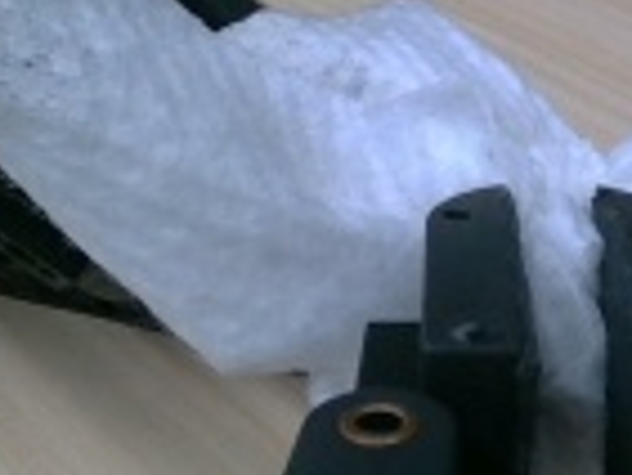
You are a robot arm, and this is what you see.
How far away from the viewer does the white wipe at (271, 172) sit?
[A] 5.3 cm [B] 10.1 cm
B
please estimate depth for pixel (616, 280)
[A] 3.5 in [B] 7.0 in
A
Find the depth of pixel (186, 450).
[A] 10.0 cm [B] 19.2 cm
B
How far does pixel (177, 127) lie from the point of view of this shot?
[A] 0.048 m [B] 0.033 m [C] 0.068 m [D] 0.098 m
D
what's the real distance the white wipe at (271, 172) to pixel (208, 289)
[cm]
1.4 cm
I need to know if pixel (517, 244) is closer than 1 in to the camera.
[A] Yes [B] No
B
